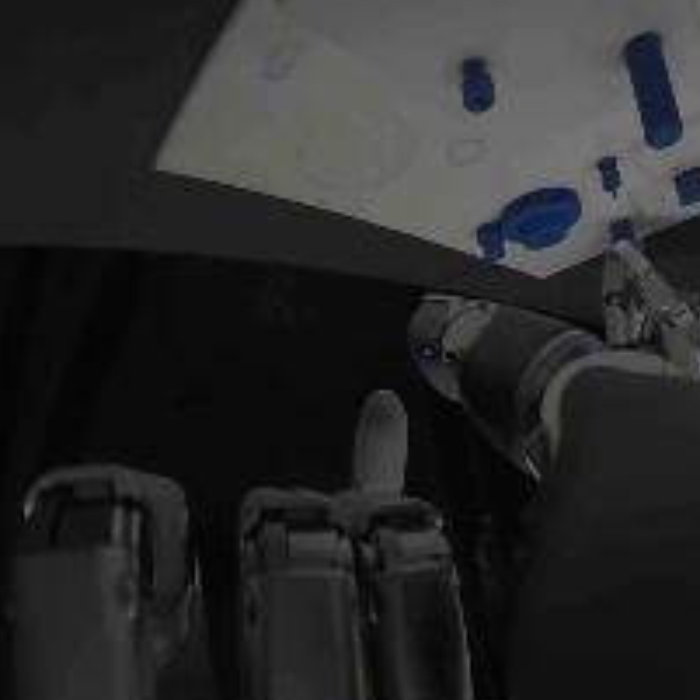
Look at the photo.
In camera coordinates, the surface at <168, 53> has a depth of 18.2 cm.
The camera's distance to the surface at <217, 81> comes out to 19.1 cm.
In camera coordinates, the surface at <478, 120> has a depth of 23.1 cm.
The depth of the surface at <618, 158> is 26.7 cm.
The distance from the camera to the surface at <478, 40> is 16.5 cm.
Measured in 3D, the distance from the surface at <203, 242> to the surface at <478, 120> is 19.1 cm.
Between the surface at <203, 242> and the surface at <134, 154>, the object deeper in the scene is the surface at <203, 242>.
